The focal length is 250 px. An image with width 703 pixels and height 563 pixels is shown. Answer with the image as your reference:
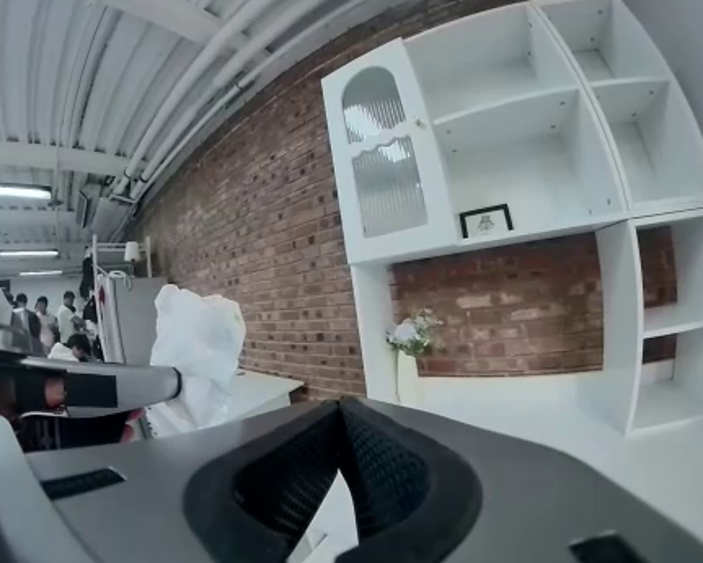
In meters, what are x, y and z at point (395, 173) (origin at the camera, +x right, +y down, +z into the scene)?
(0.111, -0.269, 0.582)

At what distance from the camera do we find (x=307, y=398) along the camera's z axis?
3.883 feet

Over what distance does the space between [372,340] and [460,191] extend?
1.751ft

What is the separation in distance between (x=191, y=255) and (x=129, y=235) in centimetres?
224.5

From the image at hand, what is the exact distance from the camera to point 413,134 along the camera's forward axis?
543mm

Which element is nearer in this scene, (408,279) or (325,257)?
(408,279)

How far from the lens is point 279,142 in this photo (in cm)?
117.0

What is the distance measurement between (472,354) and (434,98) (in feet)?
2.914

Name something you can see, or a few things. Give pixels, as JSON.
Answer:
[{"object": "ribbed ceiling", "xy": [18, 75]}]

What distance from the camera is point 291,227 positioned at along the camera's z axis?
1.162 metres

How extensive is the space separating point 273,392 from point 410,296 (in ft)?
2.471

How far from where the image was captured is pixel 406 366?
0.775 meters

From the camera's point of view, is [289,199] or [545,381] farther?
[289,199]

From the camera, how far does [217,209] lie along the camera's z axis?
1.484m

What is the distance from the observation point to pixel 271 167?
1.207 m

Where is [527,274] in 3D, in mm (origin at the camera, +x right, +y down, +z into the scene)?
(553, -17, 686)

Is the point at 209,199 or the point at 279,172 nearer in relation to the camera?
the point at 279,172

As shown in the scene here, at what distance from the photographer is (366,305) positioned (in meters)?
0.701
